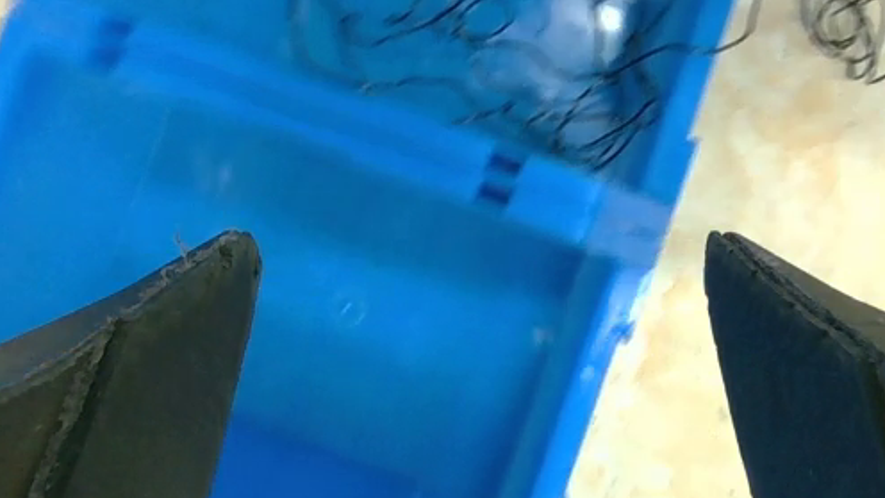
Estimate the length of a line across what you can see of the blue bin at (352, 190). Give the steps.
Physical size ≈ 23.6 cm
Edges: (10, 14), (660, 240)
Apparent size = √((660 − 10)² + (240 − 14)²) = 688 px
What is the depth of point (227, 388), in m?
0.13
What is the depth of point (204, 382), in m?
0.12
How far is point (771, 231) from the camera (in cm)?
35.0
